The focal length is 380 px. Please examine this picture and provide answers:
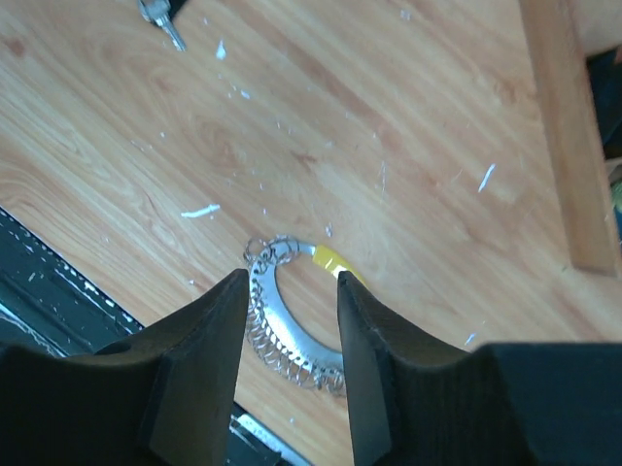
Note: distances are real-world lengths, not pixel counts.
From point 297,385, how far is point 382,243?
147 millimetres

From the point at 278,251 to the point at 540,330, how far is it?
24.4 centimetres

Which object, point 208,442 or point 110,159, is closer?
point 208,442

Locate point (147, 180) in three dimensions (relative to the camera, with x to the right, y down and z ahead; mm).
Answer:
(-139, -44, 325)

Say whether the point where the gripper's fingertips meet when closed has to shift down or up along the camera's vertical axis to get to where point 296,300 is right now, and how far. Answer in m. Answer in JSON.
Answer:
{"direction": "down", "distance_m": 0.042}

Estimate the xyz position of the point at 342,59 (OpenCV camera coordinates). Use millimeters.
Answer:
(29, -146, 322)

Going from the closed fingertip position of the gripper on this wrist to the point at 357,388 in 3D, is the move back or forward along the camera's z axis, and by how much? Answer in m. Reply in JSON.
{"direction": "back", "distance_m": 0.051}

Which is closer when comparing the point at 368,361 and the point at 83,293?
the point at 368,361

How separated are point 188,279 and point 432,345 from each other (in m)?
0.284

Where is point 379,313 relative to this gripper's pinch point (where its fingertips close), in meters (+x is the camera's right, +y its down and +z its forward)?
(0.025, 0.002, -0.048)

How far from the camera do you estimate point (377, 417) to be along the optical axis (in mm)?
70

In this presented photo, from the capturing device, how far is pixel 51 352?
33.0cm

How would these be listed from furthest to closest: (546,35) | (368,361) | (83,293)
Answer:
(83,293) → (546,35) → (368,361)

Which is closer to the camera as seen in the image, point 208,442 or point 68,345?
point 208,442

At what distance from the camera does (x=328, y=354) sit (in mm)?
332

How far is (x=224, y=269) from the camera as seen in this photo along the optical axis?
1.080 ft

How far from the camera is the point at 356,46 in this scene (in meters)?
0.321

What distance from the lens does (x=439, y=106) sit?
324 millimetres

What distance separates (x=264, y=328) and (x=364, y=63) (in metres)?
0.245

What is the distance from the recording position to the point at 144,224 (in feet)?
1.071

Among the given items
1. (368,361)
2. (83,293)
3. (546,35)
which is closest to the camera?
(368,361)

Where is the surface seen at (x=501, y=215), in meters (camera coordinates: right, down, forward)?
(0.170, -0.014, 0.330)

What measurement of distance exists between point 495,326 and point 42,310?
1.314 ft

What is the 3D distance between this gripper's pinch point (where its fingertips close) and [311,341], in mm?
199

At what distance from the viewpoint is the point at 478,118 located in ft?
1.067

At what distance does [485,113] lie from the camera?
1.067 feet

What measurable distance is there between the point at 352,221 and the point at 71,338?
268mm
